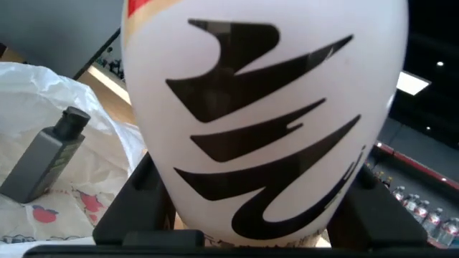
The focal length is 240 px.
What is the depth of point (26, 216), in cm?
30.0
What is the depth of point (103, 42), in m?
0.612
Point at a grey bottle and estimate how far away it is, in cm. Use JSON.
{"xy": [46, 153], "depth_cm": 31.2}
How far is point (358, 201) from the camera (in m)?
0.076
